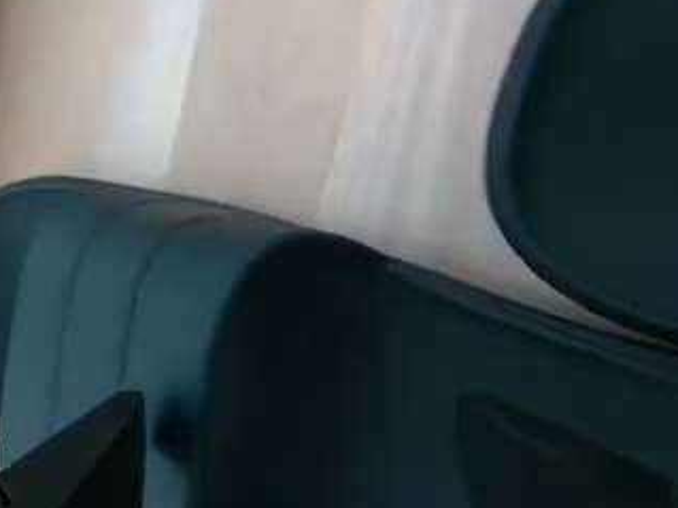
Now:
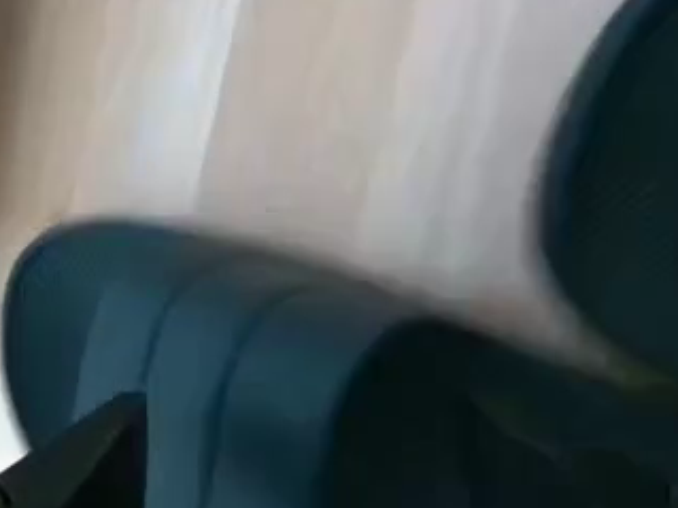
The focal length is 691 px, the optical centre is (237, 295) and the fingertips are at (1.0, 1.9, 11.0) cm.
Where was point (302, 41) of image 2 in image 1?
[268, 18]
